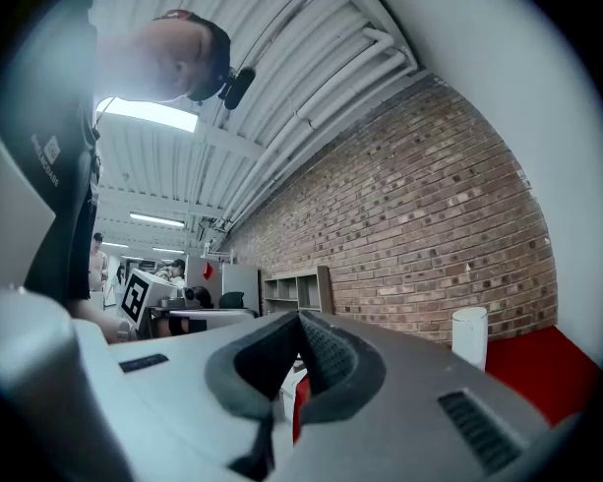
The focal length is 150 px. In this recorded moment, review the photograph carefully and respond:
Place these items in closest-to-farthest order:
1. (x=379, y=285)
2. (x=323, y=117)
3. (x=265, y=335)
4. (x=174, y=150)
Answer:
1. (x=265, y=335)
2. (x=379, y=285)
3. (x=323, y=117)
4. (x=174, y=150)

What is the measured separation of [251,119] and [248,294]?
2081 millimetres

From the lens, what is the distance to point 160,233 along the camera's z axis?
297.0 centimetres

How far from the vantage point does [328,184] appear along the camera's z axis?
1.290 meters

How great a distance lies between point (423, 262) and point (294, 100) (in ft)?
5.466

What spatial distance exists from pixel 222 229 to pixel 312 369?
3401mm

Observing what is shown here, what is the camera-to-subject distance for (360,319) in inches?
36.47

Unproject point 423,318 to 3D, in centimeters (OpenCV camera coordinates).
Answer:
(67.9, 43.1, 63.9)

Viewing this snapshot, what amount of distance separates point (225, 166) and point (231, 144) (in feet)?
1.777

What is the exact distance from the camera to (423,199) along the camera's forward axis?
71.3cm

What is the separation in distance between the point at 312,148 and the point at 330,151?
0.743 ft

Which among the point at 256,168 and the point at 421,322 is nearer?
the point at 421,322

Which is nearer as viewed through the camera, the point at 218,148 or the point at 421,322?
the point at 421,322

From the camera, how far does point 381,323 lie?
0.816 metres

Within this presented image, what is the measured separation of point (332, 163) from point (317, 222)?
0.570 m

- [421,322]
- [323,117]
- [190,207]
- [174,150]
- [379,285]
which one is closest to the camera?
[421,322]

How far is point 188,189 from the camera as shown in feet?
7.066

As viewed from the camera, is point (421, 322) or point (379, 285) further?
point (379, 285)

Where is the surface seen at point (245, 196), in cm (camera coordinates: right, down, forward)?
(-86.2, -68.9, 215.6)

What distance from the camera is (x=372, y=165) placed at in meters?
0.979

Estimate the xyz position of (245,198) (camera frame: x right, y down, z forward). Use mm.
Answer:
(-837, -640, 2099)

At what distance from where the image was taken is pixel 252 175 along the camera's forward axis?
1.633 meters

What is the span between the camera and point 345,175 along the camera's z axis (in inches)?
45.36
